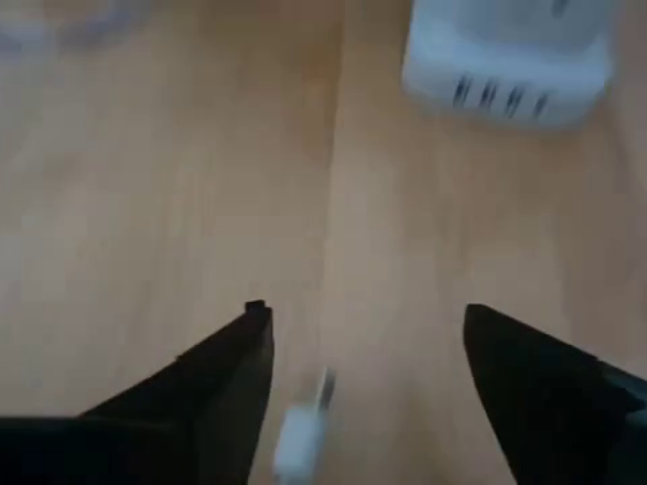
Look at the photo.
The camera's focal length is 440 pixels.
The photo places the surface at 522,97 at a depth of 0.188m.
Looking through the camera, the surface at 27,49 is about 0.218m away.
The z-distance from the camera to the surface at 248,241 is 0.171m.
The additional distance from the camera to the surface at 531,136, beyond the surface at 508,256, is 0.035m.
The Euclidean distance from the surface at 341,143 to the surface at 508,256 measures 0.087m.
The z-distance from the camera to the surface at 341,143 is 0.200m.
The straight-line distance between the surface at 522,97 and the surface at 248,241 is 0.132m.
